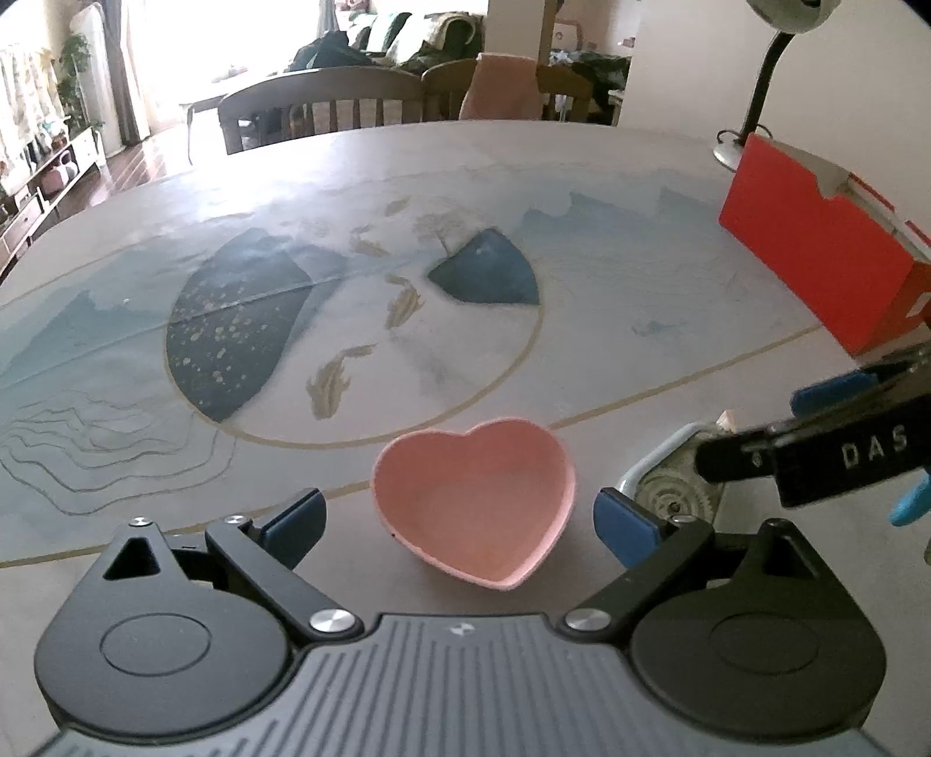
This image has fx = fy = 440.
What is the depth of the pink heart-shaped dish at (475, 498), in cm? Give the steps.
True size ≈ 5.7 cm
Opposite edges: (435, 566), (509, 417)
Size in the image = √((509 − 435)² + (566 − 417)²) = 166 px
Depth = focal length × true size ÷ size in the image = 440 × 5.7 ÷ 166 = 15.1 cm
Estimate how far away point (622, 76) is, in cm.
248.7
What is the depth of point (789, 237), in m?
0.286
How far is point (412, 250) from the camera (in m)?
0.278
